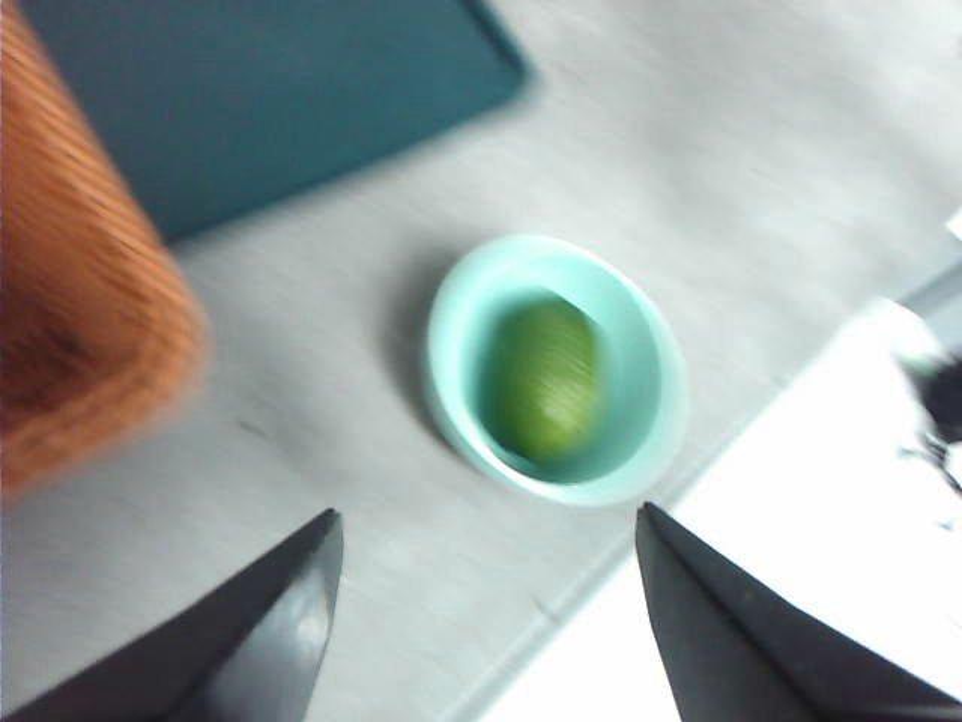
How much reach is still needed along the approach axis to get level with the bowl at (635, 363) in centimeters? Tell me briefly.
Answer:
Approximately 21 cm.
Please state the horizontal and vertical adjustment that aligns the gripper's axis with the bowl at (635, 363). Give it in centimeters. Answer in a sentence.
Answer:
Aligning the claw with the bowl at (635, 363) in the tool frame takes 7 cm right and 5 cm down.
